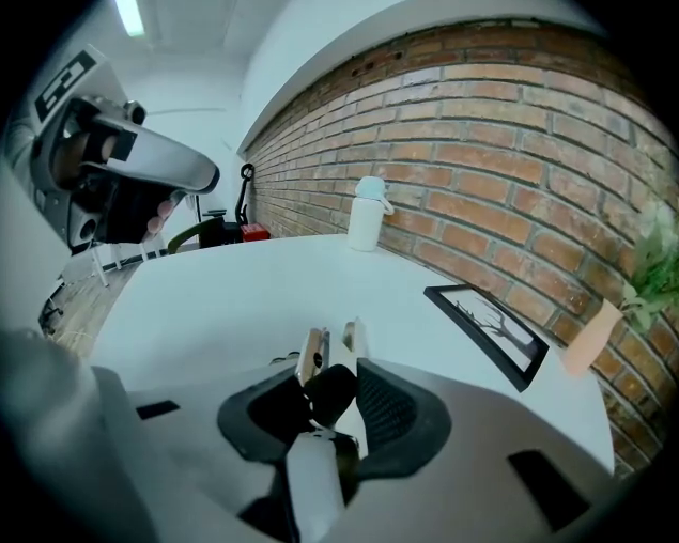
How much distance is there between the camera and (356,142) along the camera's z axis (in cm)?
45.9

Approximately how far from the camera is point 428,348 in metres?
0.154

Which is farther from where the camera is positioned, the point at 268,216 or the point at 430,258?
the point at 268,216

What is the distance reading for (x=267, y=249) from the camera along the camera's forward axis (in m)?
0.349

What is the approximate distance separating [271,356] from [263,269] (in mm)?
174

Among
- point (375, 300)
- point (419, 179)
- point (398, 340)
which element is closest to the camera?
point (398, 340)

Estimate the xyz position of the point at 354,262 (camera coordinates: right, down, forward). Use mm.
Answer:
(32, -19, 346)

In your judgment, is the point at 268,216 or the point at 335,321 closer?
the point at 335,321

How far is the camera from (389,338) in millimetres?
166

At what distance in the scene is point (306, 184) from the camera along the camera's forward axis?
2.435 feet

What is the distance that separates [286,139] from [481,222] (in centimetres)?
112.1

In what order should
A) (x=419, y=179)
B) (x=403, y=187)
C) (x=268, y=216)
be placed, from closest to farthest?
(x=419, y=179) → (x=403, y=187) → (x=268, y=216)

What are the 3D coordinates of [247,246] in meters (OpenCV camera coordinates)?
(-0.218, -0.061, 0.353)

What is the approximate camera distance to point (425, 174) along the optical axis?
33.0cm

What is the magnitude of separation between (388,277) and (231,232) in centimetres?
200.6

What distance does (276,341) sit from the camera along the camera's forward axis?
0.476 feet

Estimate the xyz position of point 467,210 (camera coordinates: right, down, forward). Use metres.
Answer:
(0.267, -0.131, 0.277)

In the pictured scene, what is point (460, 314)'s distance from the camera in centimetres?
19.7

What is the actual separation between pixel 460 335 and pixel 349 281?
0.597ft

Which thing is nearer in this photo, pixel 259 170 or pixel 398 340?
pixel 398 340

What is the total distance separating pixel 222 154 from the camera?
5.664ft

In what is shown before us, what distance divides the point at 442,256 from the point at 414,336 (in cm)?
25.4

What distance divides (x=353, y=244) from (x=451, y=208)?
24.7 centimetres
